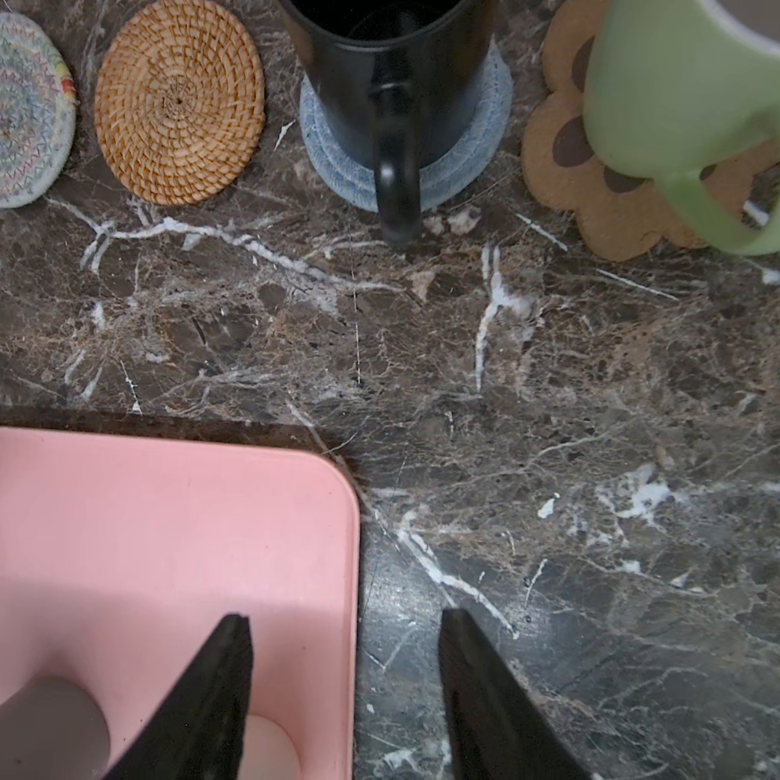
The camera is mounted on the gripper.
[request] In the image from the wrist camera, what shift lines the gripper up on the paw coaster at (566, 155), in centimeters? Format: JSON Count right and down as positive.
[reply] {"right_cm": 11, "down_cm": -9}
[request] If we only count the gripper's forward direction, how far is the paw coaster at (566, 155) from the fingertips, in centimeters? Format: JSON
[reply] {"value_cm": 17}
